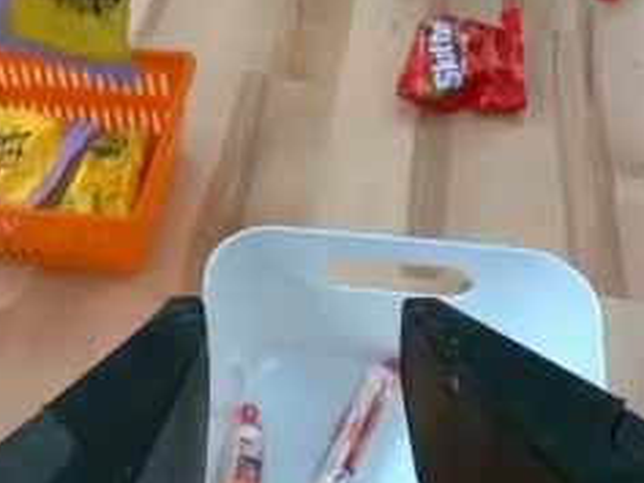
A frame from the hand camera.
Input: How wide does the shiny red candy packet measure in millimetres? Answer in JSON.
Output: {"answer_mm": 62}
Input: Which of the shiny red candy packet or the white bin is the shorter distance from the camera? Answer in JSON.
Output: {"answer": "white bin"}
